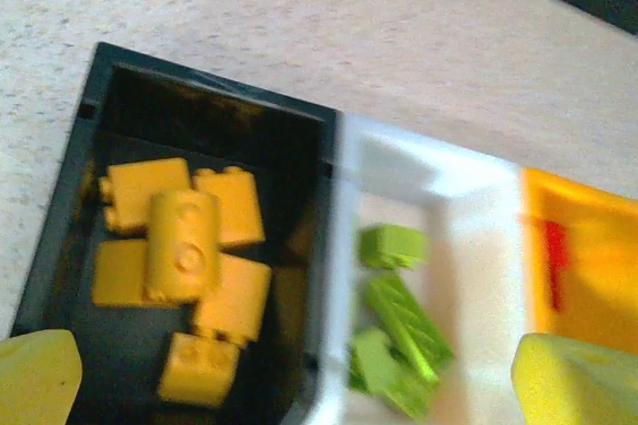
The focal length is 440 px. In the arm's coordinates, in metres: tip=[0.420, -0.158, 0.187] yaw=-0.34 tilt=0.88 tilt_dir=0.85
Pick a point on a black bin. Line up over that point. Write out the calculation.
Black bin: pixel (63, 230)
Where the gripper would land: (182, 347)
Gap right in the image ≈ -0.056 m
Gap up in the image ≈ 0.043 m
Image right, in the arm's axes = (cos(yaw), sin(yaw)) = (cos(-0.34), sin(-0.34)) = (0.943, -0.333)
Image up, in the arm's axes = (-sin(yaw), cos(yaw)) = (0.333, 0.943)
Move = gap right × image right + gap up × image up = -0.056 × (0.943, -0.333) + 0.043 × (0.333, 0.943) = (-0.038, 0.059) m
Target = tip + move = (0.420, -0.158) + (-0.038, 0.059) = (0.382, -0.099) m
Distance to move = √((-0.038)² + 0.059²) = 0.070 m
Lined up before moving (within 0.02 m)? 0.070 ≥ 0.02, so no
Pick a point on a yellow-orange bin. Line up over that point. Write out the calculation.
Yellow-orange bin: pixel (594, 263)
Where the gripper would land: (182, 347)
Gap right in the image ≈ 0.293 m
Gap up in the image ≈ 0.057 m
Image right, in the arm's axes = (cos(yaw), sin(yaw)) = (cos(-0.34), sin(-0.34)) = (0.943, -0.333)
Image up, in the arm's axes = (-sin(yaw), cos(yaw)) = (0.333, 0.943)
Move = gap right × image right + gap up × image up = 0.293 × (0.943, -0.333) + 0.057 × (0.333, 0.943) = (0.295, -0.044) m
Target = tip + move = (0.420, -0.158) + (0.295, -0.044) = (0.715, -0.202) m
Distance to move = √(0.295² + (-0.044)²) = 0.298 m
Lined up before moving (within 0.02 m)? 0.298 ≥ 0.02, so no
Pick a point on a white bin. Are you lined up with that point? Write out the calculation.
White bin: pixel (436, 178)
Where the gripper would land: (182, 347)
Gap right in the image ≈ 0.142 m
Gap up in the image ≈ 0.099 m
Image right, in the arm's axes = (cos(yaw), sin(yaw)) = (cos(-0.34), sin(-0.34)) = (0.943, -0.333)
Image up, in the arm's axes = (-sin(yaw), cos(yaw)) = (0.333, 0.943)
Move = gap right × image right + gap up × image up = 0.142 × (0.943, -0.333) + 0.099 × (0.333, 0.943) = (0.167, 0.046) m
Target = tip + move = (0.420, -0.158) + (0.167, 0.046) = (0.587, -0.112) m
Distance to move = √(0.167² + 0.046²) = 0.173 m
Lined up (within 0.02 m)? 0.173 ≥ 0.02, so no
